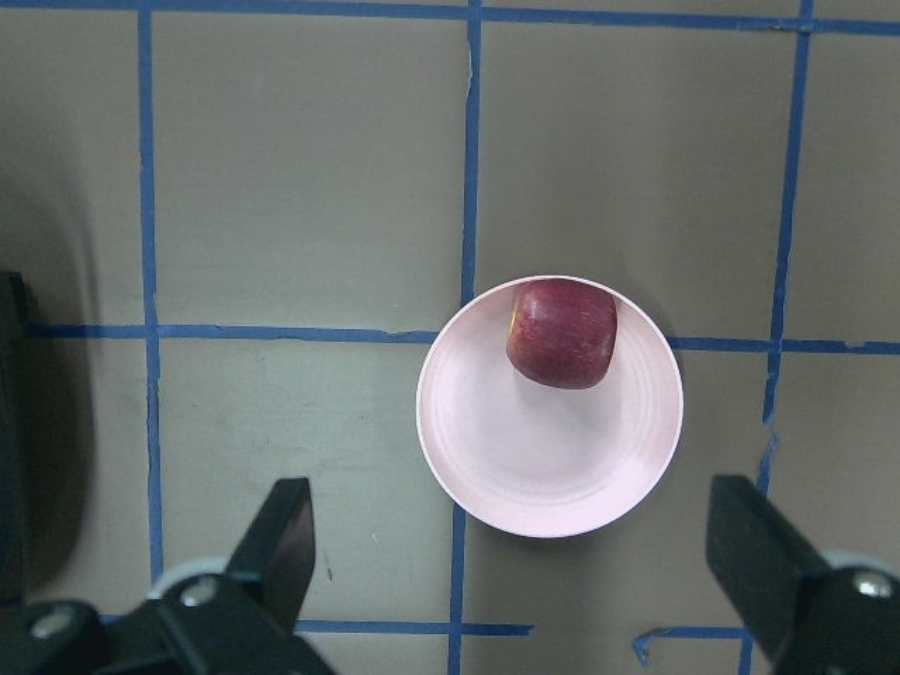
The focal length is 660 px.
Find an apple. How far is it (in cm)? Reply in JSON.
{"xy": [560, 341], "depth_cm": 42.6}
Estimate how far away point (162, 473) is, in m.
0.518
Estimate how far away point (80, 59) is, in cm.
48.0
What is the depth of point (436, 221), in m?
0.498
